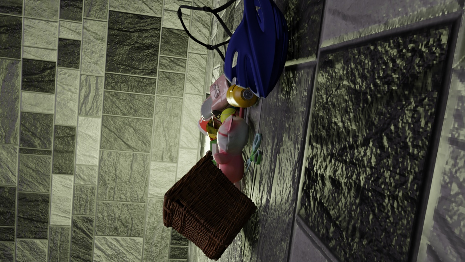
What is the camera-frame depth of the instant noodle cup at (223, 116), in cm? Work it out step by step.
Opposite edges: (202, 133), (233, 107)
Actual size across the line of sight ≈ 16.4 cm
Size in the image = √((233 - 202)² + (133 - 107)²) = 40 px
Focal length ≈ 330 px
Distance from the camera = focal length · actual size / size in the image = 330 · 16.4 / 40 = 135.3 cm
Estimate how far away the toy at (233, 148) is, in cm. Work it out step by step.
Opposite edges: (235, 114), (227, 178)
Actual size across the line of sight ≈ 18.2 cm
Size in the image = √((235 - 227)² + (178 - 114)²) = 64 px
Distance from the camera = focal length · actual size / size in the image = 330 · 18.2 / 64 = 93.8 cm
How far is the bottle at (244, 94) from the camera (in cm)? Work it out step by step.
Opposite edges: (226, 97), (258, 97)
Actual size across the line of sight ≈ 8.9 cm
Size in the image = 258 - 226 = 32 px
Distance from the camera = focal length · actual size / size in the image = 330 · 8.9 / 32 = 91.8 cm
